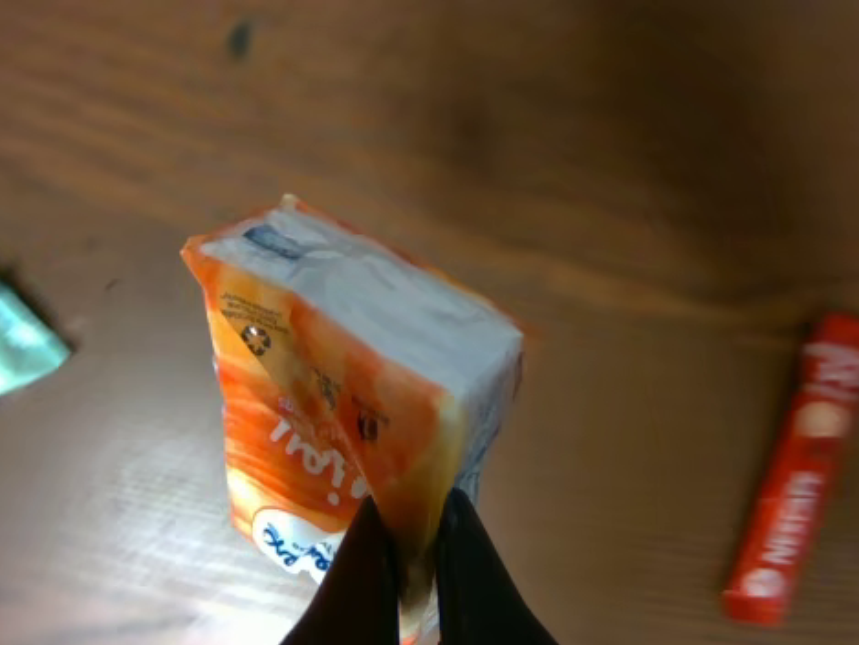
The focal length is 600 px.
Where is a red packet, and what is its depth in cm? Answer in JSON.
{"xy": [839, 356], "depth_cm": 28.2}
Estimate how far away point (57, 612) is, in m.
0.270
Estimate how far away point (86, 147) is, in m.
0.254
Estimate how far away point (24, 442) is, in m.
0.262
